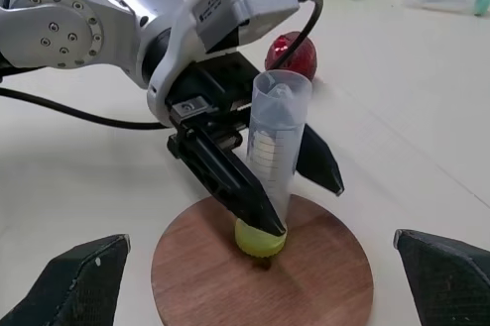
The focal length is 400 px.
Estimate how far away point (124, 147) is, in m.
0.350
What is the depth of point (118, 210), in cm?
30.3
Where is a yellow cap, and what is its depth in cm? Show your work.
Position in the image: (261, 238)
Opposite edges: (235, 235), (282, 246)
Span in pixels = sqrt((282 - 235)^2 + (246 - 235)^2) = 48 px
Physical span ≈ 3.1 cm
Depth = focal length * physical span / span in pixels = 400 * 3.1 / 48 = 25.8 cm
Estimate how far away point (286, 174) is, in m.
0.217
